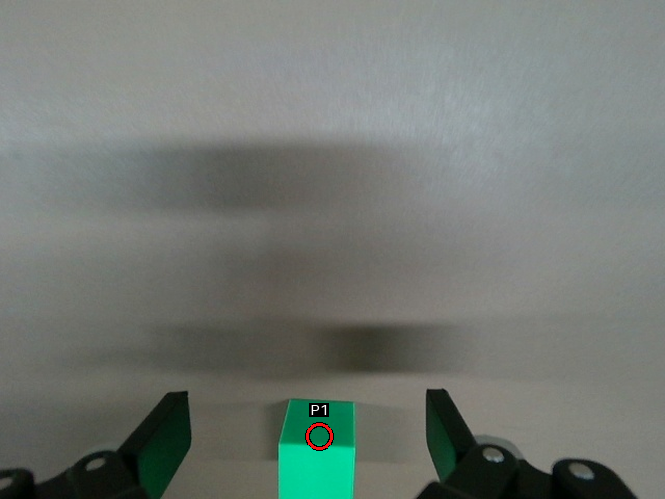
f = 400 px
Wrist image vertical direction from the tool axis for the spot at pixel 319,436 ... down
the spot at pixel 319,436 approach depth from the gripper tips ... 0.018 meters
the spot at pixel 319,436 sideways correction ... right by 0.004 meters
